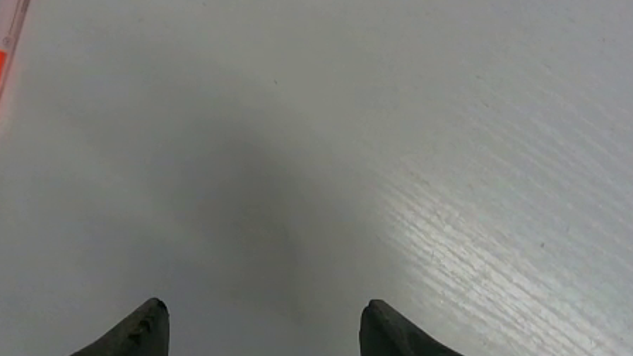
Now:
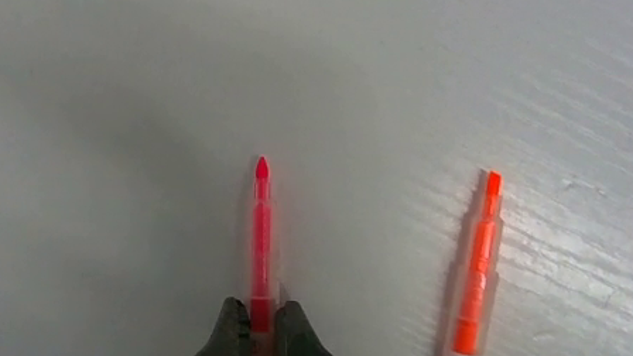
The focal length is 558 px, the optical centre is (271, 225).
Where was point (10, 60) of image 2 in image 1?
out of view
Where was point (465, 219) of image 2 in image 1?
out of view
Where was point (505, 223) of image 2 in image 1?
out of view
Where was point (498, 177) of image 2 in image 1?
out of view
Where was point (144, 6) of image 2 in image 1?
out of view
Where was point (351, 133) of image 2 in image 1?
out of view
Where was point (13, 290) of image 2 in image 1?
out of view
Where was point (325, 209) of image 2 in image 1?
out of view
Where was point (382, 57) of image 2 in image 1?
out of view
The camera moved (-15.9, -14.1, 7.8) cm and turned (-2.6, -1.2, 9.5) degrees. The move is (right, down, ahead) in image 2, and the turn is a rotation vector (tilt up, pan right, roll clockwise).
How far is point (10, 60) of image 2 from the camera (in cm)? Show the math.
Match in image 1: out of view, so can't triangulate
Depth by eye ≈ 15.8 cm
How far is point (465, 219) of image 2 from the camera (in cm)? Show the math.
Match in image 1: out of view, so can't triangulate
Depth by eye ≈ 14.1 cm
